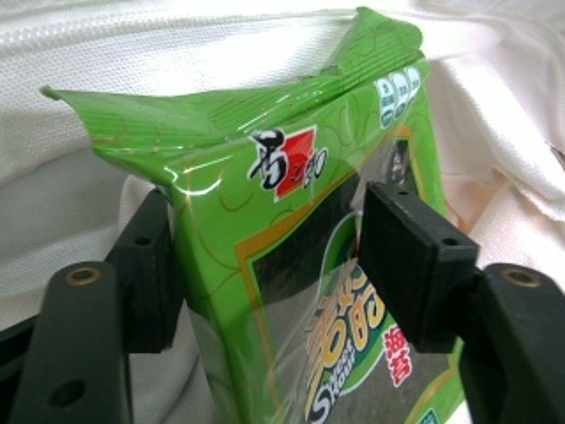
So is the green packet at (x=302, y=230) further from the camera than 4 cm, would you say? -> yes
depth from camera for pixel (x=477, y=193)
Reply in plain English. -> Close to 18.1 cm.
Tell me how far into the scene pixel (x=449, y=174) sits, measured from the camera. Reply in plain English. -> Approximately 18.8 cm.
